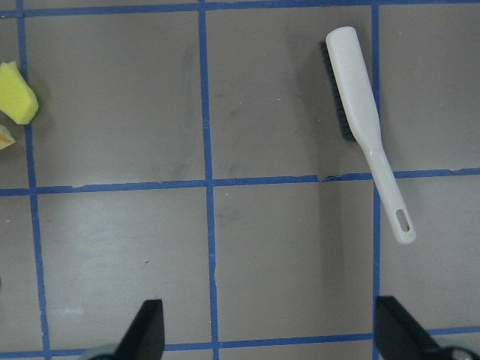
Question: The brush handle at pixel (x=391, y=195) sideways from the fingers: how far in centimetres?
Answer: right 16.8 cm

